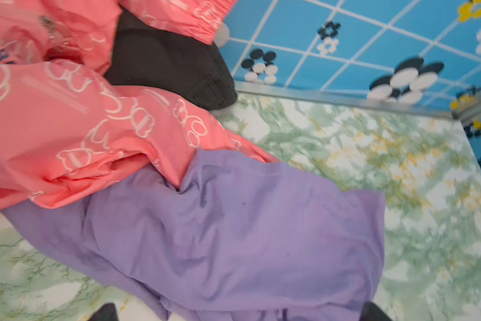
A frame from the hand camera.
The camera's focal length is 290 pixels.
Suppose a robot must pull the dark garment located at (168, 65), not push it, so it ends up further off-centre in the image. Which side of the dark garment located at (168, 65) should the gripper hold, right or left?
=> left
Drag the dark garment located at (168, 65) horizontally toward the nearest side edge of the frame. Which of its sides is at the back, left or right?
=> right
